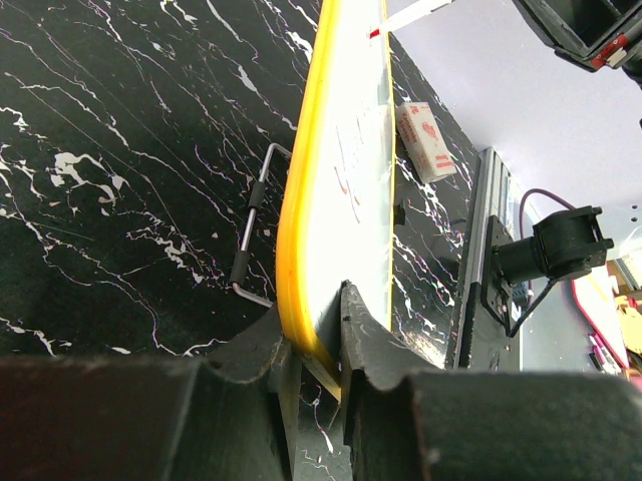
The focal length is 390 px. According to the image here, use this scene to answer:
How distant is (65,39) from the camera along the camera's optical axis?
0.840 feet

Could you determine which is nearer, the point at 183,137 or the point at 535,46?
the point at 183,137

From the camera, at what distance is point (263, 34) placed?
1.327 ft

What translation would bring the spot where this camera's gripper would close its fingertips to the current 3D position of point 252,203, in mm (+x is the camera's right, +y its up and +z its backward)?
(-55, 52, -170)

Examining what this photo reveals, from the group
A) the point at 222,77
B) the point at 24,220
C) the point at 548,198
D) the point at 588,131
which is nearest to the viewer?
the point at 24,220

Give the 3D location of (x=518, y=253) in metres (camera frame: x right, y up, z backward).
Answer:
(0.288, -0.013, -0.572)

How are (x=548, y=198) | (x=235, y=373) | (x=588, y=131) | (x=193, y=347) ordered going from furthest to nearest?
1. (x=548, y=198)
2. (x=588, y=131)
3. (x=193, y=347)
4. (x=235, y=373)

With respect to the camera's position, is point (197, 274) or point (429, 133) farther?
point (429, 133)

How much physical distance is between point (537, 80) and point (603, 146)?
194 mm

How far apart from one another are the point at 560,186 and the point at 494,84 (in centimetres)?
27.8

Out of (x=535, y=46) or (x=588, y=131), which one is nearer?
(x=535, y=46)

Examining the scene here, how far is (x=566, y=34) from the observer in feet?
0.756

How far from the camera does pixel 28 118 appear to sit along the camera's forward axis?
0.739ft

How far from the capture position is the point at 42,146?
0.739 ft

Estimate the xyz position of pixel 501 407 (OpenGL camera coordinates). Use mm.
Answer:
(15, -14, -32)

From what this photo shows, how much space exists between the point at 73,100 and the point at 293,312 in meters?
0.242

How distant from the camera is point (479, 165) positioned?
738mm

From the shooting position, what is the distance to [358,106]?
6.80 inches

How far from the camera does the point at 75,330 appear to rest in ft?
0.682

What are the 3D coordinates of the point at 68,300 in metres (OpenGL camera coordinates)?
(-0.138, -0.030, -0.210)

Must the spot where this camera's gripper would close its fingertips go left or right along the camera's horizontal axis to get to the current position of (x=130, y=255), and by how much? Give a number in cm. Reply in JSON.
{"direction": "left", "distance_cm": 11.7}

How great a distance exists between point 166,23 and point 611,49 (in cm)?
32.1

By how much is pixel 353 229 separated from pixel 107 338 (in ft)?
0.511

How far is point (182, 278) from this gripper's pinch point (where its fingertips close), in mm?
143

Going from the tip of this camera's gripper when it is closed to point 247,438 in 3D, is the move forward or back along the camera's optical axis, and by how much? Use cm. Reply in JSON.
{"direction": "back", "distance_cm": 9.4}

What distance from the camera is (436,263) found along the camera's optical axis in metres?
0.501

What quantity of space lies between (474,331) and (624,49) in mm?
344
